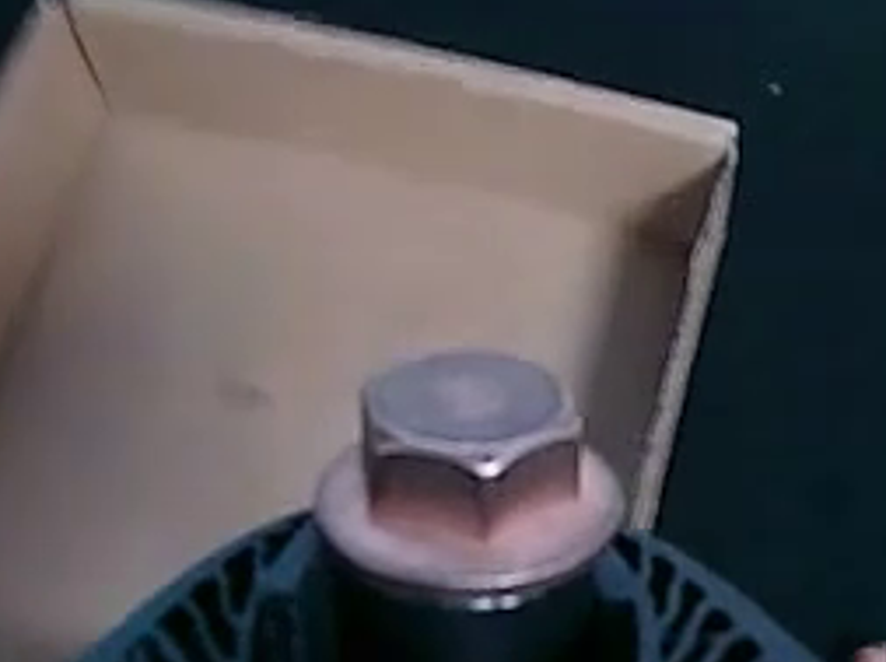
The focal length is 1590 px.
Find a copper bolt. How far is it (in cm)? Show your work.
Pixel: (474, 495)
Edge pixels: (362, 428), (606, 541)
Span in the image = sqrt((606 - 362)^2 + (541 - 428)^2) = 269 px
Actual span ≈ 2.0 cm
Distance = focal length * actual span / span in the image = 1590 * 2.0 / 269 = 11.8 cm
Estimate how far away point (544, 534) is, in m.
0.11
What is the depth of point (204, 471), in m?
0.35
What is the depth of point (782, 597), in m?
0.33
